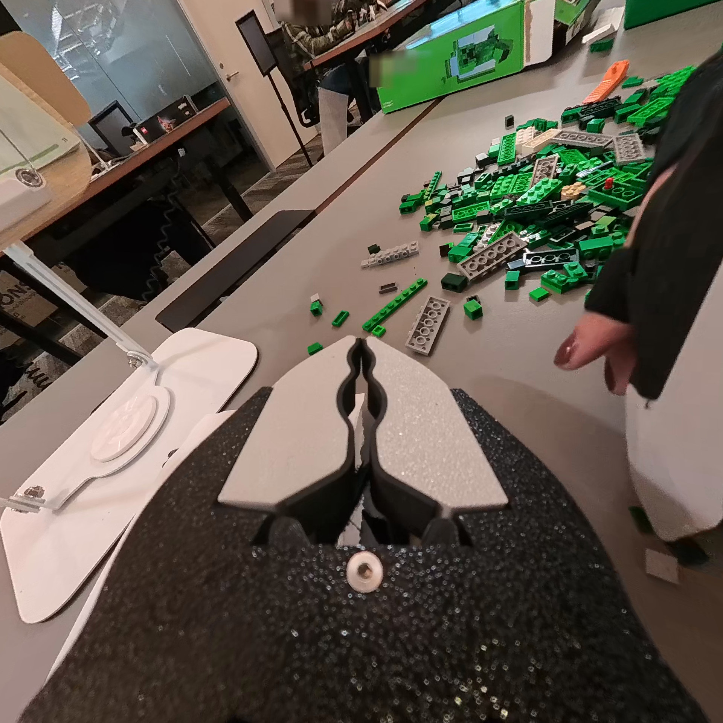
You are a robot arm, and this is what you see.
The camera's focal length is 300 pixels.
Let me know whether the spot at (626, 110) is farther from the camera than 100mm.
yes
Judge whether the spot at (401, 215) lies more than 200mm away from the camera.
yes
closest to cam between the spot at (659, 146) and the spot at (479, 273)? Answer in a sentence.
Between the spot at (659, 146) and the spot at (479, 273), the one more in the foreground is the spot at (659, 146).
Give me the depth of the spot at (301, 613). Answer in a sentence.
The depth at the spot at (301, 613) is 45mm.
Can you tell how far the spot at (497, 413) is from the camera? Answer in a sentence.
Seen from the camera, the spot at (497, 413) lies at a depth of 158mm.
